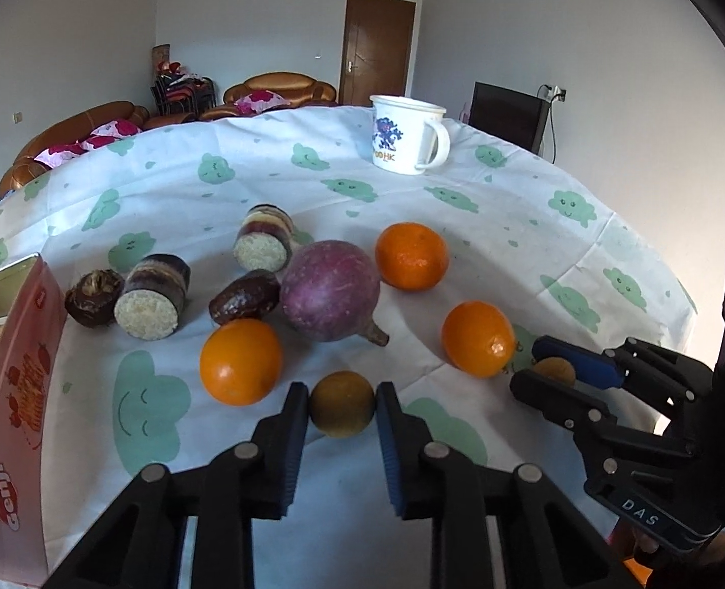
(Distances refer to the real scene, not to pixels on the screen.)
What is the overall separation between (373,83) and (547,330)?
173.14 inches

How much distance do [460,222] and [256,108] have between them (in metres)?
3.303

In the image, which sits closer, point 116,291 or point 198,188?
point 116,291

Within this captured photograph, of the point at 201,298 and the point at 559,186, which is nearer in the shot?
the point at 201,298

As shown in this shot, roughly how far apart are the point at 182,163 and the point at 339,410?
362 millimetres

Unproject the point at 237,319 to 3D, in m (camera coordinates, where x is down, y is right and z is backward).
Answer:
(0.011, -0.055, -0.130)

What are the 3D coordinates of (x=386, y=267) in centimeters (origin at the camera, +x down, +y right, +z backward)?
(-1.7, 1.5, -18.9)

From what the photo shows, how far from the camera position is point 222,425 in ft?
0.382

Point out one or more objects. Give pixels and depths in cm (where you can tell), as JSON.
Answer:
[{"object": "white mug", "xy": [407, 134], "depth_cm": 34.4}, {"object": "purple root", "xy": [329, 290], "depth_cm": 12.9}, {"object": "small round brown fruit", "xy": [341, 409], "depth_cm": 10.6}, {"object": "open pink tin", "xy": [8, 398]}]

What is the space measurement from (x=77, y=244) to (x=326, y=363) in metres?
0.277

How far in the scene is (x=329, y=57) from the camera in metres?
3.186

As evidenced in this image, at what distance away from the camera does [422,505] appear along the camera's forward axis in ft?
0.206

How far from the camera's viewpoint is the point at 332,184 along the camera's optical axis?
316 millimetres

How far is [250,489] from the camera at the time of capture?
2.49 inches

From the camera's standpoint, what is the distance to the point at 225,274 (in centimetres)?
19.2

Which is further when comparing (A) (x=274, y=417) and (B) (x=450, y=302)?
(B) (x=450, y=302)

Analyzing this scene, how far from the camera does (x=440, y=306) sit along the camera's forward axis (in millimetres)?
192

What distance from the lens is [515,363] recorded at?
16.4cm
